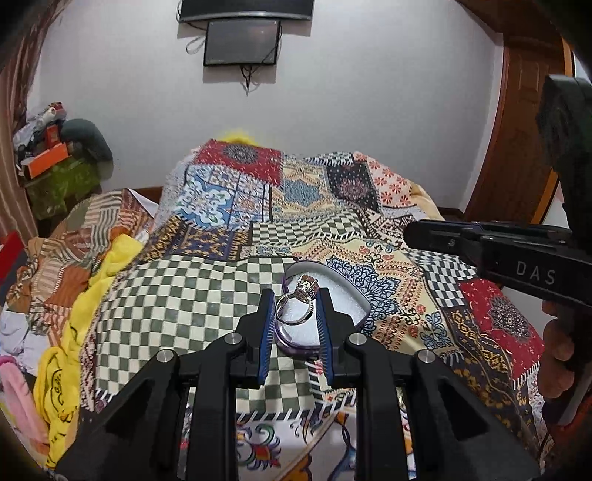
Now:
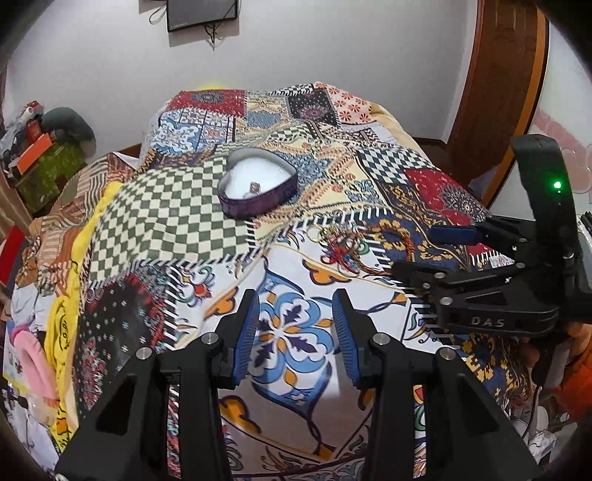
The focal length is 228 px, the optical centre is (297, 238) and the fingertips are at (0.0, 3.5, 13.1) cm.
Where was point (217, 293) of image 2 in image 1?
[286, 462]
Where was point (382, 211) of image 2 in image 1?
[455, 358]
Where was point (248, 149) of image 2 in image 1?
[309, 264]
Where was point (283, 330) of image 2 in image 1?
out of view
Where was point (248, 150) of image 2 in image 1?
[308, 263]
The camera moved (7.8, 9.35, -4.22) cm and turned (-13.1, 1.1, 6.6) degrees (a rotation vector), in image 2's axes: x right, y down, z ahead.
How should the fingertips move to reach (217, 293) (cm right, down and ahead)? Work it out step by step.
Same point in image 1: (286, 462)
Lens distortion: too large to triangulate
Depth ≈ 18.8 cm
Right of the camera ≈ -7.0 cm
Down from the camera ≈ 4.8 cm
Offset = (right, down, depth) − fingertips = (-7.0, 4.8, 18.8) − (0.0, 3.5, 13.1) = (-7.0, 1.3, 5.7) cm
If I closed now, would that point be between the fingertips? no
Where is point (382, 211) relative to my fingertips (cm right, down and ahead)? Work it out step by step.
Same point in image 1: (455, 358)
Lens distortion: too large to triangulate
Depth ≈ 23.7 cm
Right of the camera ≈ 9.4 cm
Down from the camera ≈ -3.0 cm
Offset = (right, down, depth) − fingertips = (9.4, -3.0, 23.7) − (0.0, 3.5, 13.1) = (9.4, -6.5, 10.6) cm
If I closed now, would that point be between the fingertips? no
